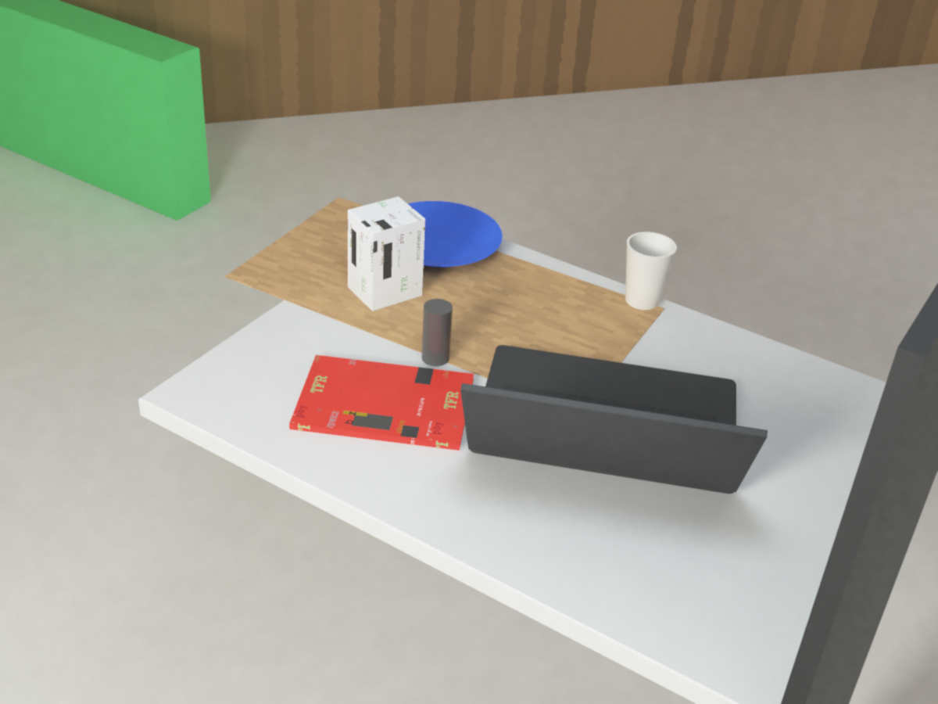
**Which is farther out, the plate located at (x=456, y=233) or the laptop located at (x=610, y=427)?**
the plate

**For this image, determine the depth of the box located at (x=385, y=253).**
159 cm

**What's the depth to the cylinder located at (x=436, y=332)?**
151 cm

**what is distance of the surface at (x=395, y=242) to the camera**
159 cm

